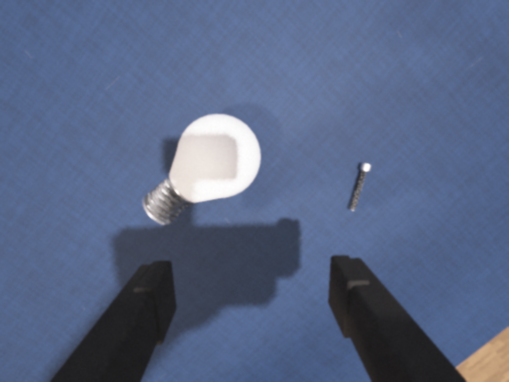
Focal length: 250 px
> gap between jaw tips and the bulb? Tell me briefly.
Straight-line range from the fingertips to the bulb: 7 cm.
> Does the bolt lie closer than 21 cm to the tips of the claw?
Yes
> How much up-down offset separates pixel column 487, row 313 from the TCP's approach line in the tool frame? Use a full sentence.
The vertical component of pixel column 487, row 313's offset from the gripper axis, in the wrist image, is 9 cm down.
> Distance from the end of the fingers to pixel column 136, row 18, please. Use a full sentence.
Distance from the claw tips to pixel column 136, row 18 is estimated at 19 cm.
